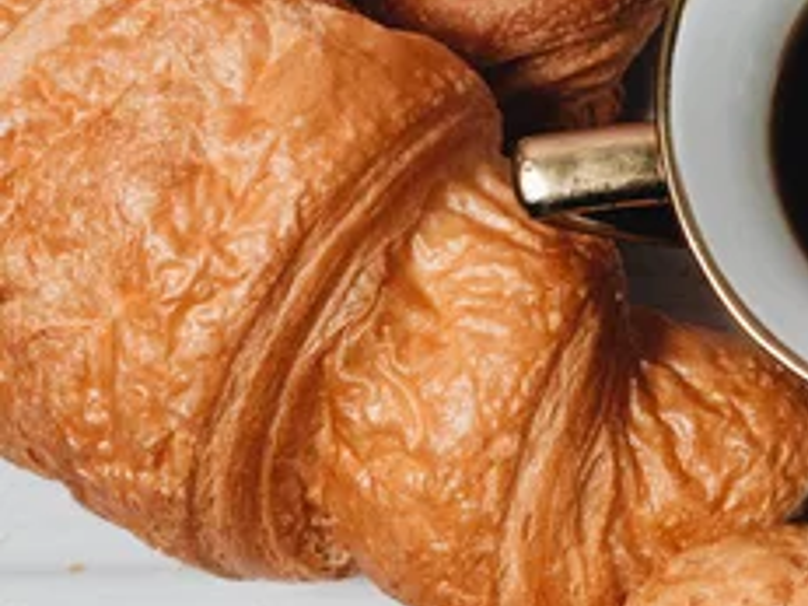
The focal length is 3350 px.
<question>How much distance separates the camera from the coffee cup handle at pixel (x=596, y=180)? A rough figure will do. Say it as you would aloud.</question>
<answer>sixteen inches</answer>
